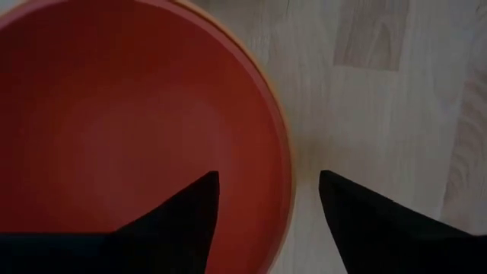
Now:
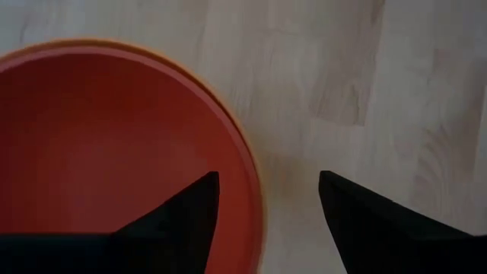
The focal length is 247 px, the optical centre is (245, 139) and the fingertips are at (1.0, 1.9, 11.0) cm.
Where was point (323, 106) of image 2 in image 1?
[349, 51]
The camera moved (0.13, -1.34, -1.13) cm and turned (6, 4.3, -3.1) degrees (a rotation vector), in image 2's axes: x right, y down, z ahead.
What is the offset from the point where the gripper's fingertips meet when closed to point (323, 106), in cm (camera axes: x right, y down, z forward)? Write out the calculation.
Same point in image 1: (349, 51)
Lens distortion: small
Without the rotation = (349, 51) rotated by (-6, -4.3, 3.1) degrees = (329, 86)
Shift in y = 86 − 106 = -20 px
Pixels from centre = 86 − 139 = -53 px
Depth = (focal length × move down − pixels from centre × move ahead) ÷ shift = (247 × (-1.34) − (-53) × (-1.13)) ÷ (-20) = (-330.98 − 59.89) ÷ (-20) = -390.87 ÷ (-20) = 19.5 cm
Right of the camera = (x − centre x) × depth ÷ focal length = (323 − 245) × 19.5 ÷ 247 = 6.2 cm
Down from the camera = (y − centre y) × depth ÷ focal length = (106 − 139) × 19.5 ÷ 247 = -2.6 cm
From the fingertips = (right, down, depth) − fingertips = (6.2, -2.6, 19.5) − (1.0, 1.9, 11.0) = (5.2, -4.5, 8.5) cm
Would the fingertips close on that exact spot? no
